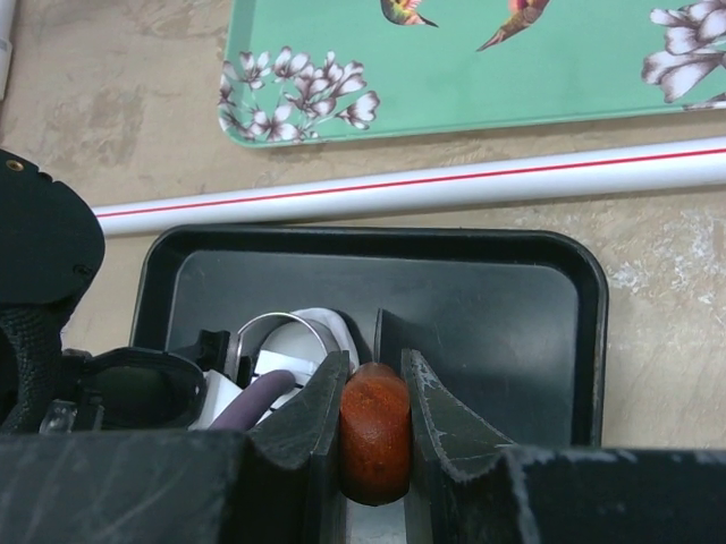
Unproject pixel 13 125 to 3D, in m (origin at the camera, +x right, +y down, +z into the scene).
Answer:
(-0.382, -0.160, 0.550)

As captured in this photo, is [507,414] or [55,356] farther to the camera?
[507,414]

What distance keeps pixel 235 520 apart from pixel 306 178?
35.4cm

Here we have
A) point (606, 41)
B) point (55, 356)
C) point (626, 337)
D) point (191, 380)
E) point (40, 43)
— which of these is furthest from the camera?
point (40, 43)

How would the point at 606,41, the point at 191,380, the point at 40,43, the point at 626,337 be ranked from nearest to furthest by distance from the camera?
the point at 191,380 < the point at 626,337 < the point at 606,41 < the point at 40,43

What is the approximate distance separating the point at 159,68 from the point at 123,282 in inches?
8.02

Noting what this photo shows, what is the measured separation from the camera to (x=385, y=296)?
336mm

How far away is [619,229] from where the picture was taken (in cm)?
28.4

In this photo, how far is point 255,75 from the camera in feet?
1.360

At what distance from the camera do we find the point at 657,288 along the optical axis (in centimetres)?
27.1

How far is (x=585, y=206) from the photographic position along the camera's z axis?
0.294 m

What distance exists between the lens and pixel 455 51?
0.343 meters

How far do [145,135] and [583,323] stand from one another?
406mm

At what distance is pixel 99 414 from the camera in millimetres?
178

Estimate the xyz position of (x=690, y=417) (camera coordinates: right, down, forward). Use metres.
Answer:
(0.176, 0.078, 0.254)

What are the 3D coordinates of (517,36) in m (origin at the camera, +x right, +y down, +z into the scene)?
(0.104, -0.158, 0.326)

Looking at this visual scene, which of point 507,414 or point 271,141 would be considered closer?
point 507,414

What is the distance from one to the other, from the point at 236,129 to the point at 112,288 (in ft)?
0.595

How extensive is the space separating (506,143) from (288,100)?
0.179 metres

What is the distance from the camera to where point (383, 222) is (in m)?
0.346

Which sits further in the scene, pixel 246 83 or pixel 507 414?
pixel 246 83

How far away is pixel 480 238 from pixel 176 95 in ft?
1.049

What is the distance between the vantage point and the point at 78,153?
0.496 meters
